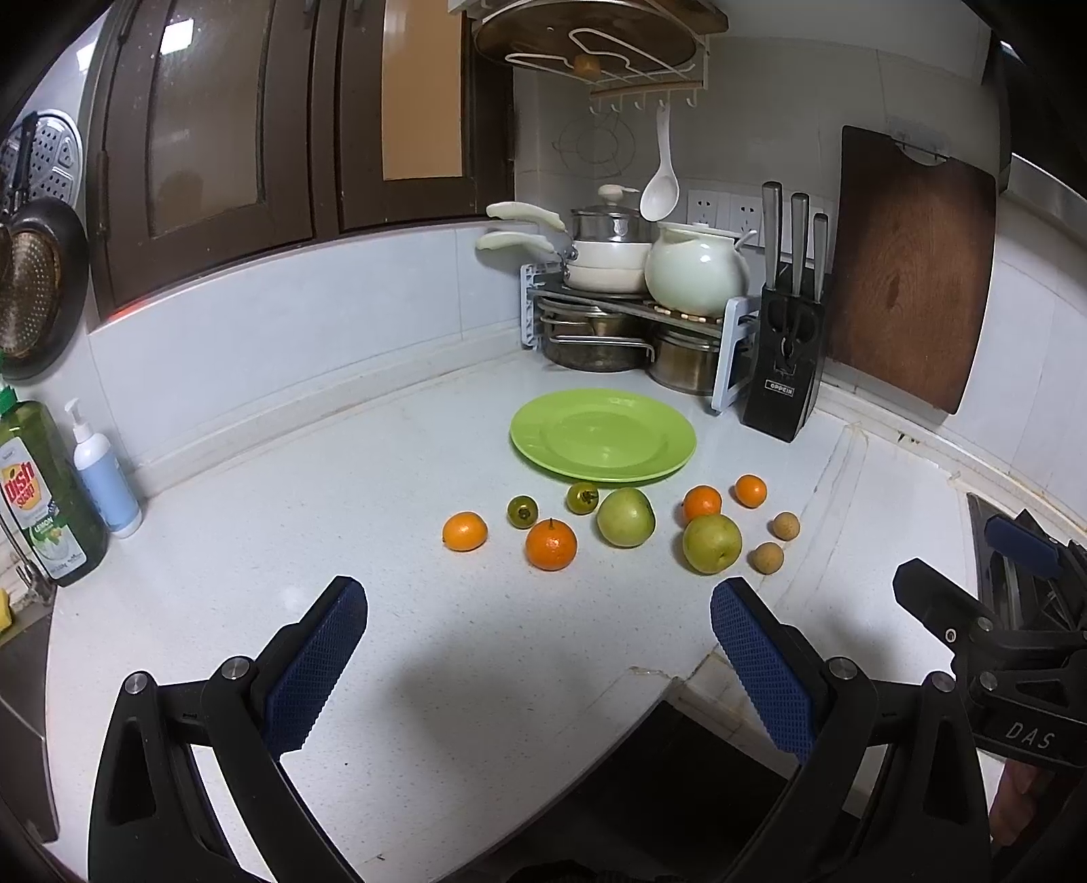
- I'm curious how wide the fruit seen at (x=624, y=516) is. (Unit: mm)
= 46
- Between the fruit seen at (x=624, y=516) and the green plate seen at (x=620, y=437), which is further from where the shot was taken?
= green plate
- Guess how far the black knife block seen at (x=790, y=350) is from the lens. (Unit: mm)
= 451
- Say the depth of the rack seen at (x=738, y=329). (Unit: mm)
= 492
